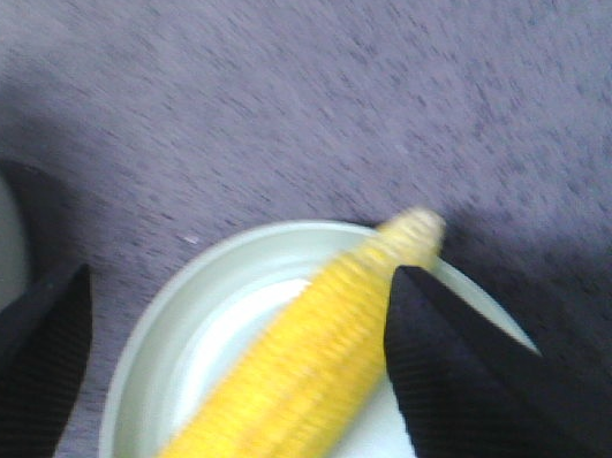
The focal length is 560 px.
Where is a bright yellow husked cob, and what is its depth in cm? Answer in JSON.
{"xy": [291, 397], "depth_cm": 20.4}
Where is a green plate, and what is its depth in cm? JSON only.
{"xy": [213, 307], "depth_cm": 27.5}
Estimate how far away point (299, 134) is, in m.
0.30
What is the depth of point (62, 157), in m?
0.36
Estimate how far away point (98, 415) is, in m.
0.29
